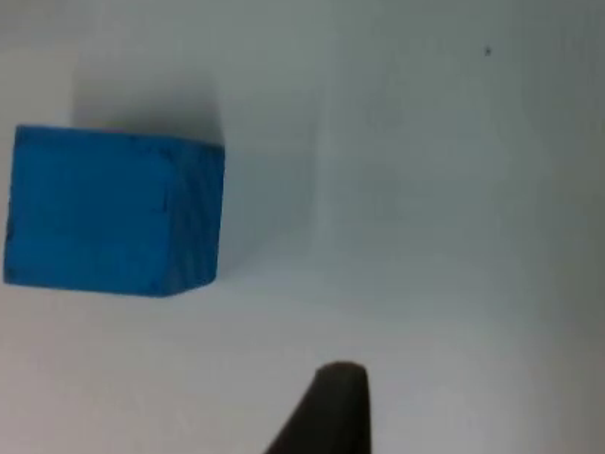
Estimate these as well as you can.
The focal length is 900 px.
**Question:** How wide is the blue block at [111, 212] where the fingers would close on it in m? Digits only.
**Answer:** 0.047

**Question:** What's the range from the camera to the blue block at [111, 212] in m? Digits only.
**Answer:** 0.266

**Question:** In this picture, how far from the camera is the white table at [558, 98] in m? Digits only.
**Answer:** 0.303

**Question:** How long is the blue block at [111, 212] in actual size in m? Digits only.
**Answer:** 0.066

